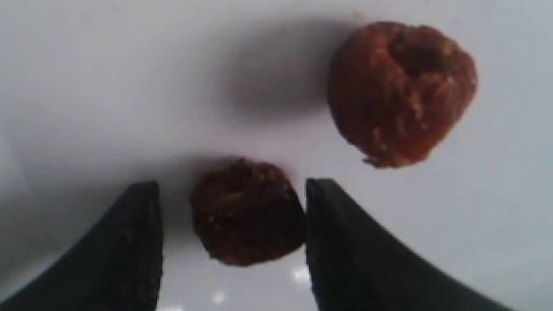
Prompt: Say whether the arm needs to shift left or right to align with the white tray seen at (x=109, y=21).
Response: left

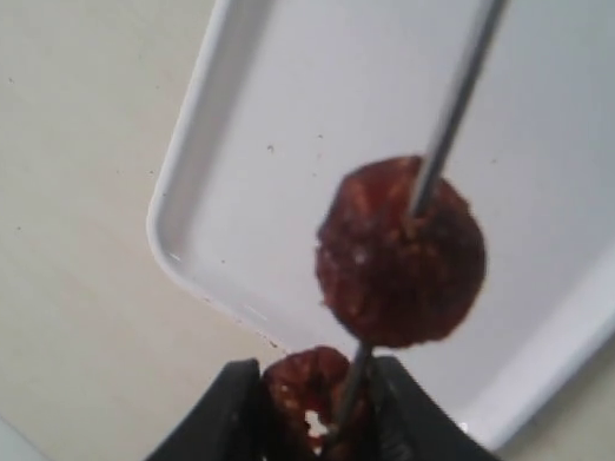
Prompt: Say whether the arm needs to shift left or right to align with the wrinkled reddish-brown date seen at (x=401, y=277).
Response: right

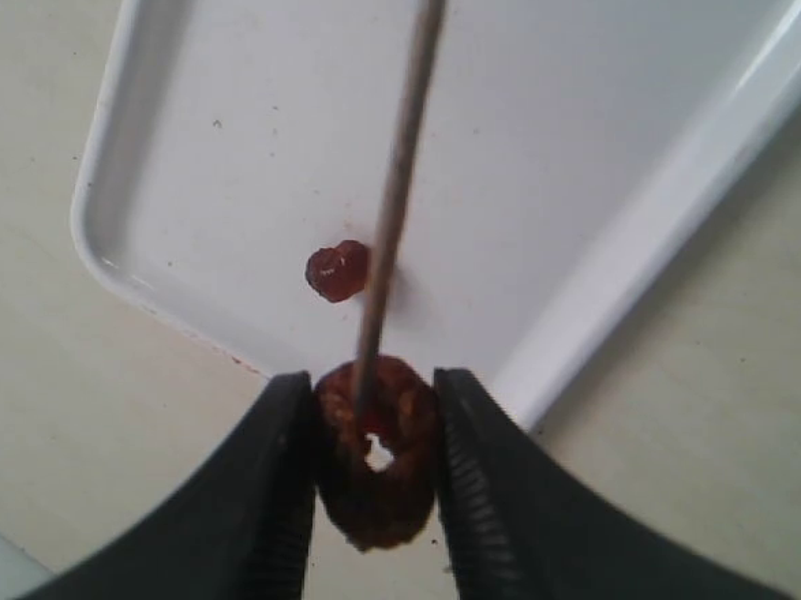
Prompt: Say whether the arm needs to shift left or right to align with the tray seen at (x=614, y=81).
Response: right

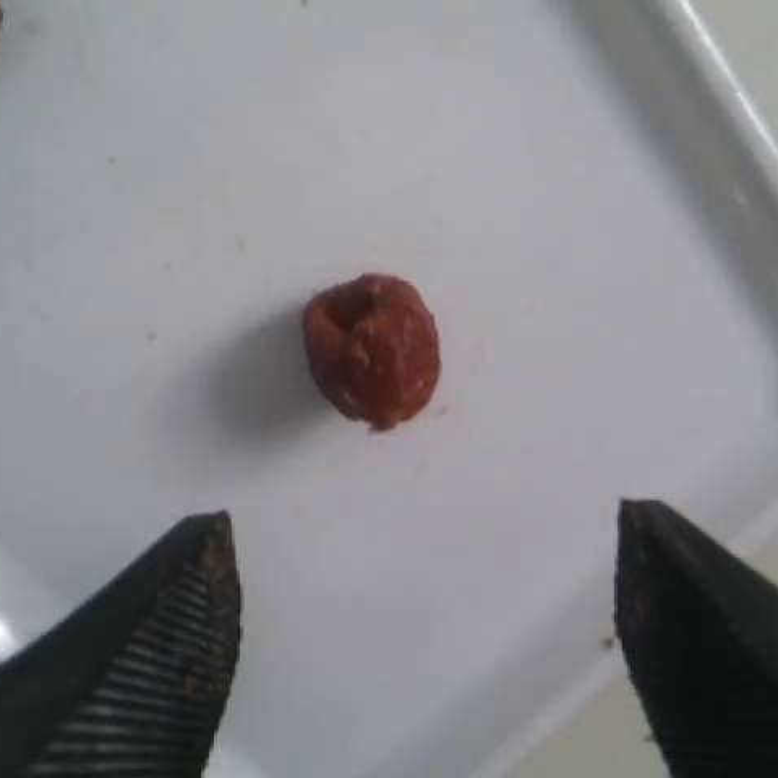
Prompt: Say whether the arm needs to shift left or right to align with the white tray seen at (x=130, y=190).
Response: left

